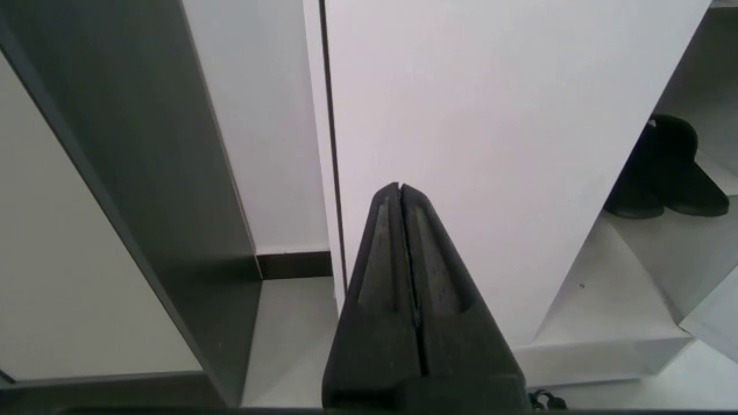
the spot at [288, 358] depth ... 71.5 cm
the spot at [227, 228] camera distance ... 64.5 cm
camera-to-spot at [639, 349] distance ... 60.8 cm
distance between the spot at [213, 128] and the spot at [527, 23] ... 48.9 cm
the spot at [213, 128] distance from viewpoint ... 60.2 cm
farther from lens, the spot at [44, 104] or the spot at [150, 272] ... The spot at [150, 272]
